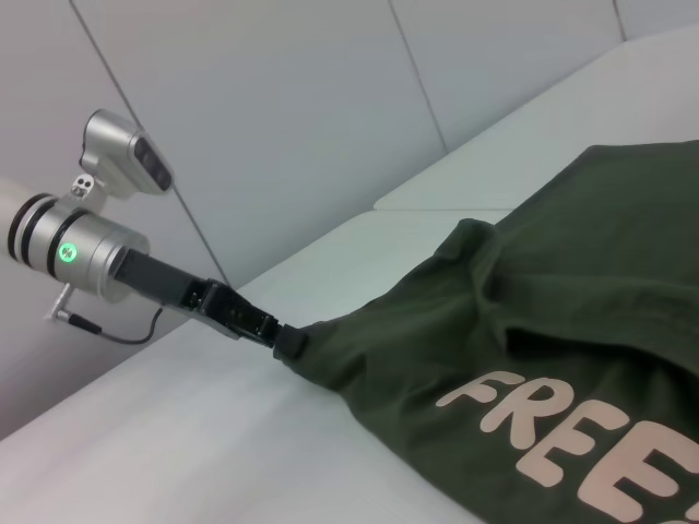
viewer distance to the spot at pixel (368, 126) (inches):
38
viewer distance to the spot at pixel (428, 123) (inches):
40
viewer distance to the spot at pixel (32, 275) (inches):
31
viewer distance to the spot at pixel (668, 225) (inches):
19
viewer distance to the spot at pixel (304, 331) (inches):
21
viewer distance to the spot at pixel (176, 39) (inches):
33
